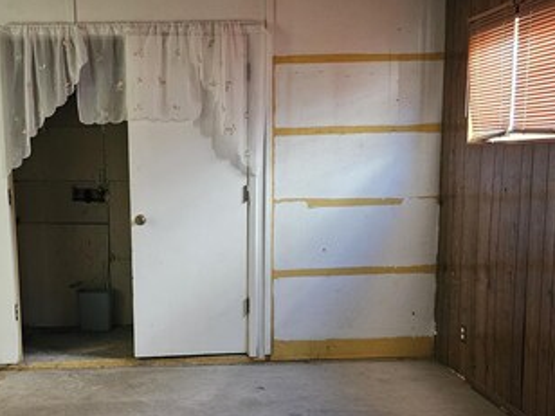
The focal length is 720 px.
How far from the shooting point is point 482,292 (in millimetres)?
4238

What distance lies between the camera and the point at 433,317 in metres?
4.97

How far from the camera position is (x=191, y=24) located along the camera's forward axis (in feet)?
15.1

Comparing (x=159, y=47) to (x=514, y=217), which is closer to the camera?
(x=514, y=217)

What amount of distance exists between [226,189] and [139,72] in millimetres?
926

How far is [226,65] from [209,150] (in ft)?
1.76

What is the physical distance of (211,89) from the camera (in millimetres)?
4621

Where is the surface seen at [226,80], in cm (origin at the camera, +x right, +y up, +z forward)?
(-34, 80, 464)

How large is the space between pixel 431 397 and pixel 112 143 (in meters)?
3.20

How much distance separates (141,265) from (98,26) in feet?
5.06

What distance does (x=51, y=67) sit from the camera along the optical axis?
4.47 meters

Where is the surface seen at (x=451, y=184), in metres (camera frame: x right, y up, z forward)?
(1.08, 0.14, 4.74)

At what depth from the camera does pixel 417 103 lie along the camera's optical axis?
4884 mm

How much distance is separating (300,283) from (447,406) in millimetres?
1278

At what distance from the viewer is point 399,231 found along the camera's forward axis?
490cm

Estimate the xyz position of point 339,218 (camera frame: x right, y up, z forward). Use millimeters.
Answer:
(399, -79, 4850)

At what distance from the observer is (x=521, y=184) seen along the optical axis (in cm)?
380

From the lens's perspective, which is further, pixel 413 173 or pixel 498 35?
pixel 413 173

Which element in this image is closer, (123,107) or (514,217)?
(514,217)

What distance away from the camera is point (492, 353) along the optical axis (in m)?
4.08

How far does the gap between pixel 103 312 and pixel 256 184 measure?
5.91 feet
